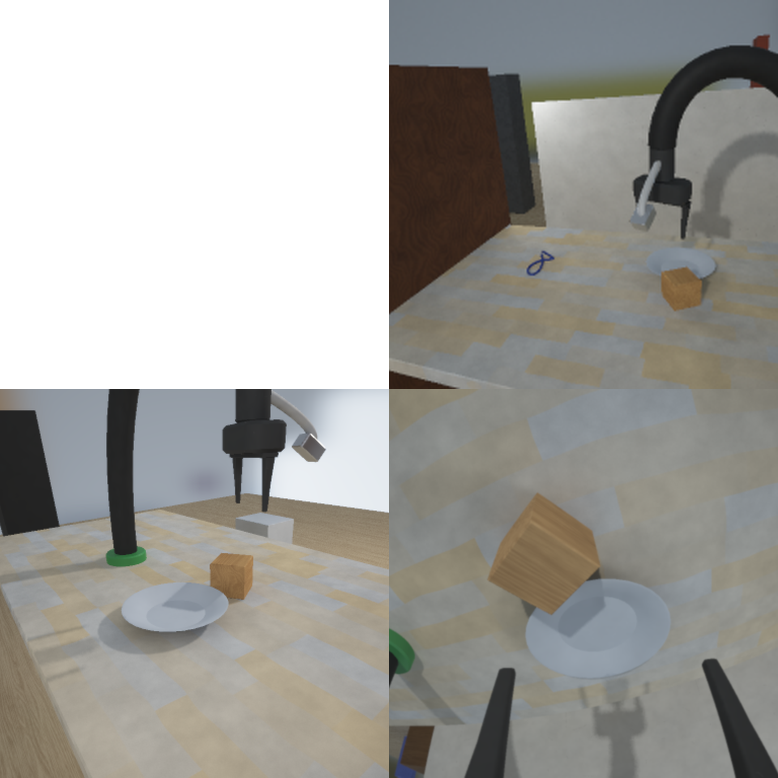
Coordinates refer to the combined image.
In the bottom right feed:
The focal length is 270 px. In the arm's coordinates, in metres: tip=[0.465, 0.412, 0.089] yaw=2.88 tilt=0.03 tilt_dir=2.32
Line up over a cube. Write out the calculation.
Cube: pixel (544, 556)
Spot straight below the gripper: (585, 519)
Error right in the image ≈ -0.031 m
Error up in the image ≈ 0.001 m
Image right, in the arm's axes = (cos(yaw), sin(yaw)) = (cos(2.88), sin(2.88)) = (-0.966, 0.259)
Image up, in the arm's axes = (-sin(yaw), cos(yaw)) = (-0.259, -0.966)
Move = error right × image right + error up × image up = -0.031 × (-0.966, 0.259) + 0.001 × (-0.259, -0.966) = (0.030, -0.009) m
New position = tip + move = (0.465, 0.412) + (0.030, -0.009) = (0.495, 0.403) m
Length of the move = √(0.030² + (-0.009)²) = 0.031 m
Lined up before the move (within 0.02 m)? 0.031 ≥ 0.02, so no
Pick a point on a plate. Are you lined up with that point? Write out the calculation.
Plate: pixel (599, 630)
Spot straight below the gripper: (585, 519)
Error right in the image ≈ 0.020 m
Error up in the image ≈ -0.132 m
Image right, in the arm's axes = (cos(yaw), sin(yaw)) = (cos(2.88), sin(2.88)) = (-0.966, 0.259)
Image up, in the arm's axes = (-sin(yaw), cos(yaw)) = (-0.259, -0.966)
Move = error right × image right + error up × image up = 0.020 × (-0.966, 0.259) + (-0.132) × (-0.259, -0.966) = (0.015, 0.133) m
New position = tip + move = (0.465, 0.412) + (0.015, 0.133) = (0.480, 0.545) m
Length of the move = √(0.015² + 0.133²) = 0.134 m
Lined up (within 0.02 m)? 0.134 ≥ 0.02, so no
